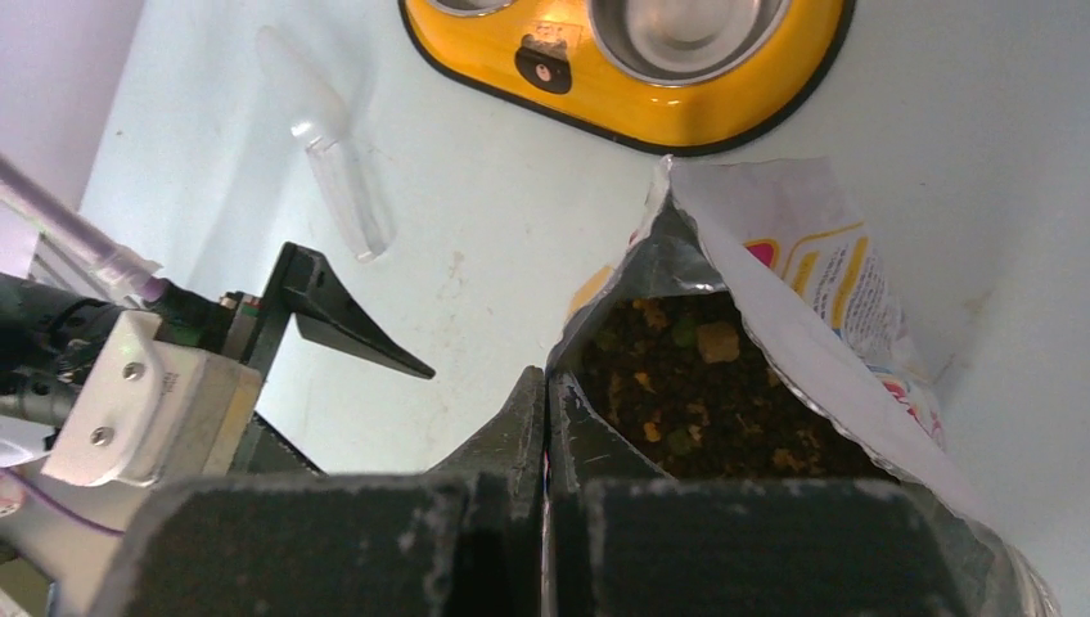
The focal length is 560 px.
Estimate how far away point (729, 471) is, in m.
0.283
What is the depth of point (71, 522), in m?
0.717
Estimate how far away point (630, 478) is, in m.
0.075
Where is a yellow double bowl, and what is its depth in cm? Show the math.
Position in the image: (546, 52)
Edge pixels: (451, 77), (821, 77)
Apparent size = 821 - 451 = 370 px
Real size ≈ 29.6 cm
Depth = focal length × real size / apparent size = 560 × 29.6 / 370 = 44.8 cm
